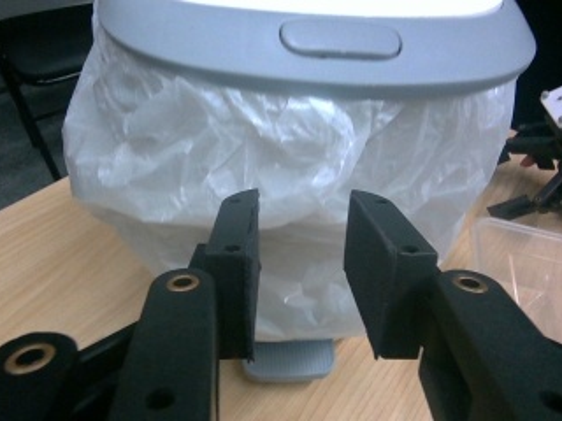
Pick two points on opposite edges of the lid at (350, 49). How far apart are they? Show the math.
Physical span: about 15.1 cm
Endpoints: (130, 49), (534, 49)
Span in the image = 534 - 130 = 404 px
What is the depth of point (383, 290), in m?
0.082
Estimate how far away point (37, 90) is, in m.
1.514
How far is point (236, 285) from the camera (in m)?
0.078
